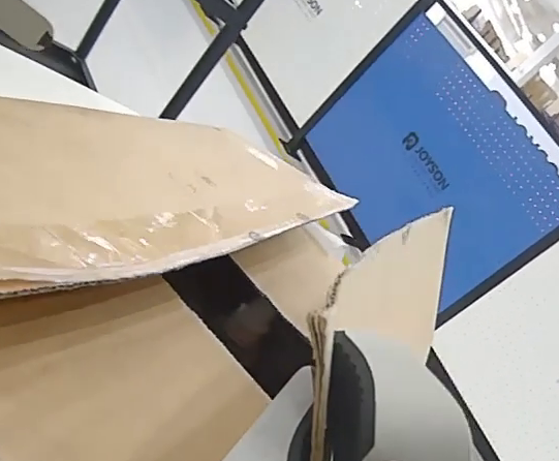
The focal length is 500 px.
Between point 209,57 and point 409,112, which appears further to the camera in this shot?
point 409,112

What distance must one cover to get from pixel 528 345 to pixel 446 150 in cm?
108.7

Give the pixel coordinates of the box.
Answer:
(7, 418)

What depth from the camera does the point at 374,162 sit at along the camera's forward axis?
290.6cm

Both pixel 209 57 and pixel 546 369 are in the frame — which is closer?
pixel 209 57

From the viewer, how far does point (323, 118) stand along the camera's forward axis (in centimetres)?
321.5

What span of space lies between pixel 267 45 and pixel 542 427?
281.0 centimetres

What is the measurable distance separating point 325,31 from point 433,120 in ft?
3.042

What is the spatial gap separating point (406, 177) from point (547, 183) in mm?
745

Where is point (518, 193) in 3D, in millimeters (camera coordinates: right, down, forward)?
(1116, -163, 2335)

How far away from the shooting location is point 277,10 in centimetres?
349.0

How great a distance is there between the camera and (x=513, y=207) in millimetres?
2338

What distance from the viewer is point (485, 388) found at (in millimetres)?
2202

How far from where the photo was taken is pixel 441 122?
8.812 ft

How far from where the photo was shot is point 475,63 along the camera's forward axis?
8.669ft

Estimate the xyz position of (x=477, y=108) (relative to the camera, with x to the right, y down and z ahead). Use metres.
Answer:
(0.979, -0.594, 2.568)

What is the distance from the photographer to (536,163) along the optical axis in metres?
2.311

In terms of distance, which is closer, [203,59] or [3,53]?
[3,53]
